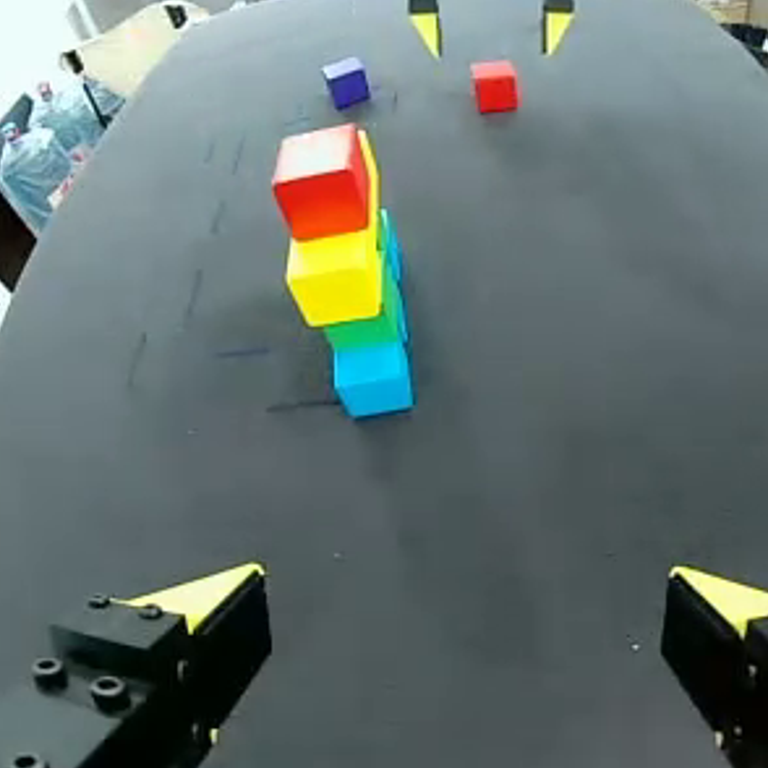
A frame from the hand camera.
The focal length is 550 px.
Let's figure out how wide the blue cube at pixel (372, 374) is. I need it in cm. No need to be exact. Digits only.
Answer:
3
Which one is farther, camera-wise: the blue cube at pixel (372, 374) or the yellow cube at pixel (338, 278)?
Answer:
blue cube
